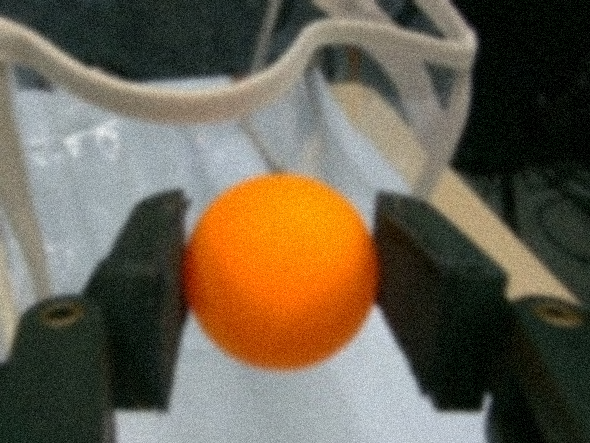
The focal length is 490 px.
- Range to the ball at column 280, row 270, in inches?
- Roughly 3.4 inches.
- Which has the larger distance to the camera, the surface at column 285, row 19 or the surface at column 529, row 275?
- The surface at column 529, row 275.
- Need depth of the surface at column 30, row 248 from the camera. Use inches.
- Roughly 6.5 inches.
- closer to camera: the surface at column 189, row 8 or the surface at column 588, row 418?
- The surface at column 588, row 418.
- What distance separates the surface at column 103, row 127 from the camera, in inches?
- Roughly 15.5 inches.
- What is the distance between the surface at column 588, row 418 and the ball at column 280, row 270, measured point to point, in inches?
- Roughly 1.9 inches.
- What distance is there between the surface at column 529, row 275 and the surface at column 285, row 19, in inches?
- Roughly 12.2 inches.
